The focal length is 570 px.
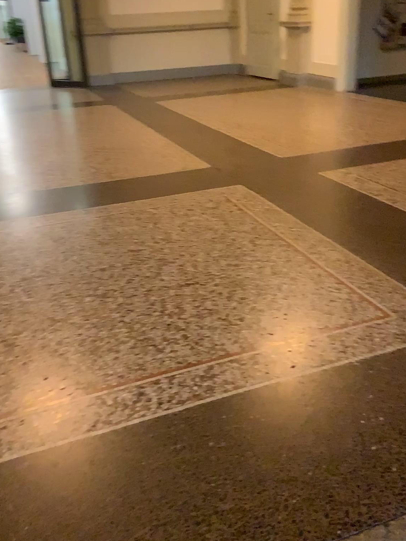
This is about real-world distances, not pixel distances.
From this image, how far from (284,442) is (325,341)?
0.51 m

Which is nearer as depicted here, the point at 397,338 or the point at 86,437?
the point at 86,437

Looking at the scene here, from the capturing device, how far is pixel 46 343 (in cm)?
199

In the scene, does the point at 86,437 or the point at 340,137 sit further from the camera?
the point at 340,137

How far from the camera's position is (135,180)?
3799mm

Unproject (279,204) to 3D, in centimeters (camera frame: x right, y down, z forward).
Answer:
(43, -37, 320)

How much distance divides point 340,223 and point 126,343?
1.42 meters

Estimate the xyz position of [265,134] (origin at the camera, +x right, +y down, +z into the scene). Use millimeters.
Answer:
(542, -1163, 4797)

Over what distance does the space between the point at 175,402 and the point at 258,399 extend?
240mm

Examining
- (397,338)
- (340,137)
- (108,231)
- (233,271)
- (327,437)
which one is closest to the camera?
(327,437)

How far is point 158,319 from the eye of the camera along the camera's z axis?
2.10 meters

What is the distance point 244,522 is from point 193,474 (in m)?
0.18

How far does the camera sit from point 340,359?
1.81m

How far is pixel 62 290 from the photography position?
7.74 feet

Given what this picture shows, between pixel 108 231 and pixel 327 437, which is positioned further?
pixel 108 231

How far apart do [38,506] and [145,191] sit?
8.05ft

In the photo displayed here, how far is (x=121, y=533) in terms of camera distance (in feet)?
4.17

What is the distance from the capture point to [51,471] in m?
1.45

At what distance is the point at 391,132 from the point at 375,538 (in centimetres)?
406

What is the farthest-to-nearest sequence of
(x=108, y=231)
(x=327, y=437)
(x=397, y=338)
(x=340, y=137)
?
(x=340, y=137) > (x=108, y=231) > (x=397, y=338) > (x=327, y=437)

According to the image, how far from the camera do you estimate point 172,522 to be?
1288 mm

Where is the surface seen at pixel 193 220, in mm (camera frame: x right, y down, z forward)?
(-49, -268, 3034)

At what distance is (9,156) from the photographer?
180 inches
